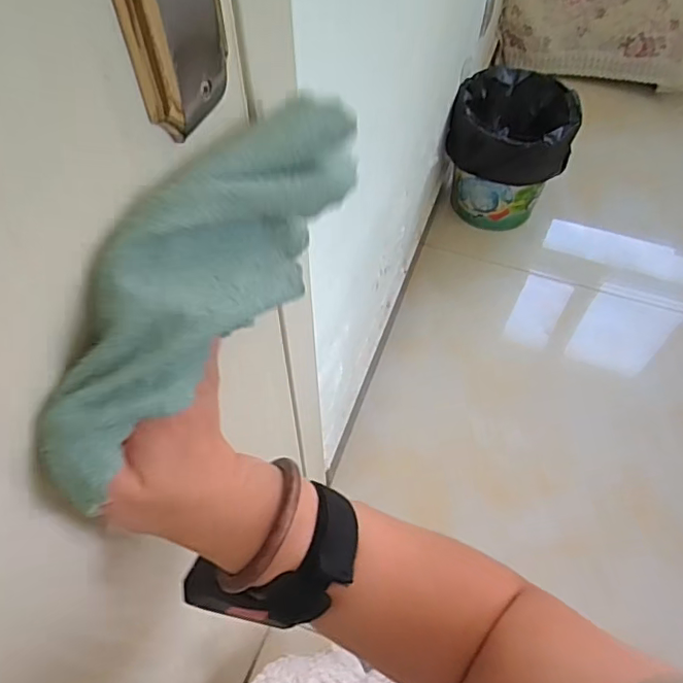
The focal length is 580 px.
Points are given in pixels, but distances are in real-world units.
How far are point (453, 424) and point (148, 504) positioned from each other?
0.833m

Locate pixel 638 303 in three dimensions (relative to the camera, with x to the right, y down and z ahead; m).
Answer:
(0.773, -0.100, 1.522)

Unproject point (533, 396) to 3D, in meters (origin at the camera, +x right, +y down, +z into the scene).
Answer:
(0.334, 0.095, 1.021)

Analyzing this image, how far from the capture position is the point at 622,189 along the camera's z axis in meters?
1.568

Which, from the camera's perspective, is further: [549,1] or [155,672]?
[549,1]

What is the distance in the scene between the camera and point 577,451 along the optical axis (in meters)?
0.958

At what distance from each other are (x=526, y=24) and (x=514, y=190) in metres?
0.596

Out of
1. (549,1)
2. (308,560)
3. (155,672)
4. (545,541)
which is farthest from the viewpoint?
(549,1)

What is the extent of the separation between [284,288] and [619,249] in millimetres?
1524

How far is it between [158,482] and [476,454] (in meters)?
0.824

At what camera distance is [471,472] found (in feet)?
3.274

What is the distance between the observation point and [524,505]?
96.8cm

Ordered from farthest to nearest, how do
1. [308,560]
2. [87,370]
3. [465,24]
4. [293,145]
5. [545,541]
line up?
1. [465,24]
2. [545,541]
3. [308,560]
4. [293,145]
5. [87,370]

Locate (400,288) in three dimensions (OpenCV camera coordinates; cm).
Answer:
(11.4, -10.2, 113.4)

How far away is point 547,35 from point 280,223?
149.6cm

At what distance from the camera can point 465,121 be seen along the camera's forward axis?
1.141 meters

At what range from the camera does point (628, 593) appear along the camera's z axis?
2.914 ft

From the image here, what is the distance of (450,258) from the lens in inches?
51.72

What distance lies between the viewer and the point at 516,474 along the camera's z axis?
985 millimetres

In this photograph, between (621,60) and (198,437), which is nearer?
(198,437)

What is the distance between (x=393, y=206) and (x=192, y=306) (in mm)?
699

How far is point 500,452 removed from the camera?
3.284 feet
